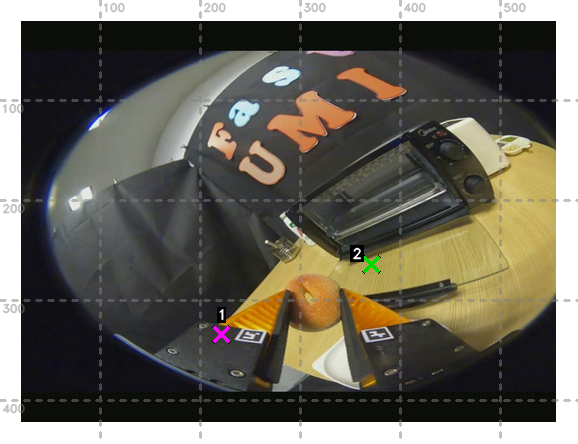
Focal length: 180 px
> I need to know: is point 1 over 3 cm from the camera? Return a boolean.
True
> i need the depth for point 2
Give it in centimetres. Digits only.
31.1
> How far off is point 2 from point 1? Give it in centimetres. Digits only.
31.4
